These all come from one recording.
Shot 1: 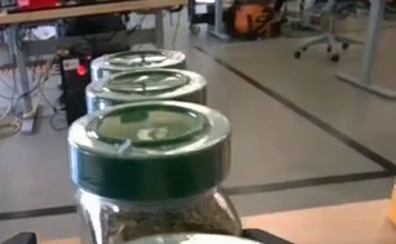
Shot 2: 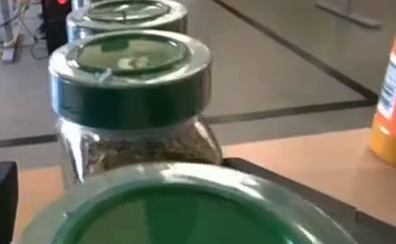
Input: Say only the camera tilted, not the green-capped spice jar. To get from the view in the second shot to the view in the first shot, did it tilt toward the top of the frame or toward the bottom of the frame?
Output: toward the top of the frame
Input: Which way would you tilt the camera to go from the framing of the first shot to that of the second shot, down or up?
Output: down
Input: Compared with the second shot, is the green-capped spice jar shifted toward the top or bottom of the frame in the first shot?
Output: bottom
